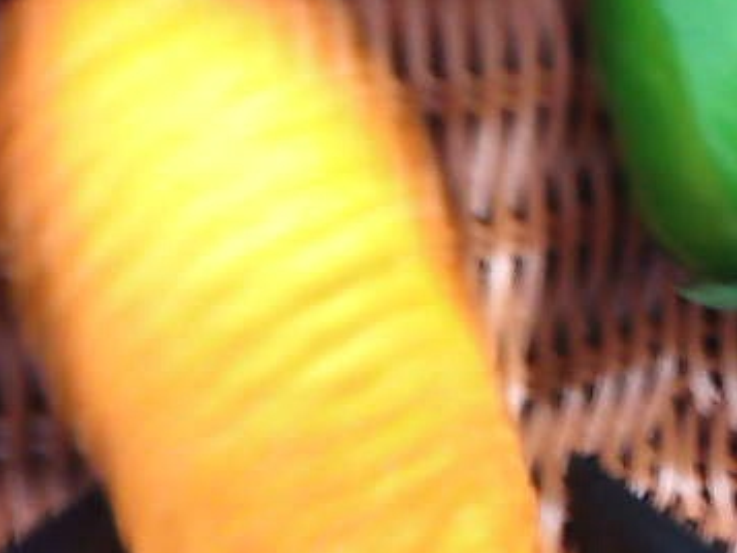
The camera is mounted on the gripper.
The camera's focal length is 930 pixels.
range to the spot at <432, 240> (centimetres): 10.2
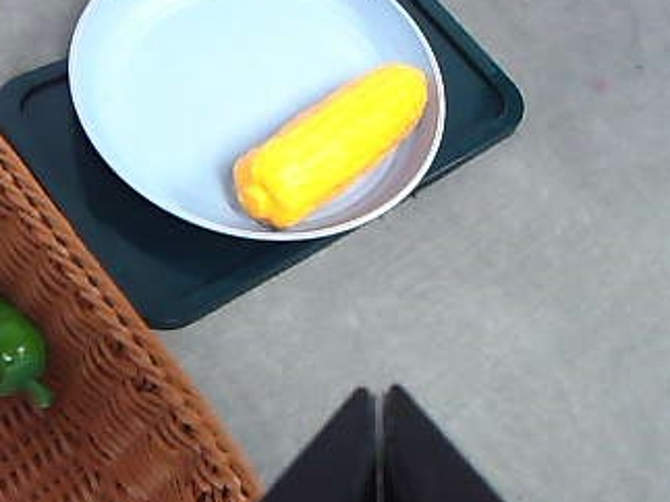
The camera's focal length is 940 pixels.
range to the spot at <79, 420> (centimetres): 41.4
